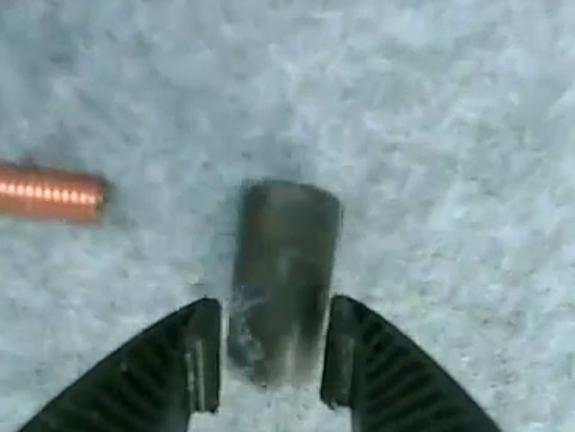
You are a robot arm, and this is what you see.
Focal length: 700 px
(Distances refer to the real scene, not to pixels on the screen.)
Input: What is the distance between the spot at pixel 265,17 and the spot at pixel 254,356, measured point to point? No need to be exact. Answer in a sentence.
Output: Between the spot at pixel 265,17 and the spot at pixel 254,356, the distance is 6 centimetres.
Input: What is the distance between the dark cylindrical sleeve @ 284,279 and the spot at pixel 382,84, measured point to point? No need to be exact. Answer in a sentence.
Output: Between the dark cylindrical sleeve @ 284,279 and the spot at pixel 382,84, the distance is 4 centimetres.
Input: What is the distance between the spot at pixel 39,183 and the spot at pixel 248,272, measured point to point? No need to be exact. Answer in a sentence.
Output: Between the spot at pixel 39,183 and the spot at pixel 248,272, the distance is 4 centimetres.
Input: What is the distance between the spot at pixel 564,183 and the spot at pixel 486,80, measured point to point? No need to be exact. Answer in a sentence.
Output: Between the spot at pixel 564,183 and the spot at pixel 486,80, the distance is 3 centimetres.
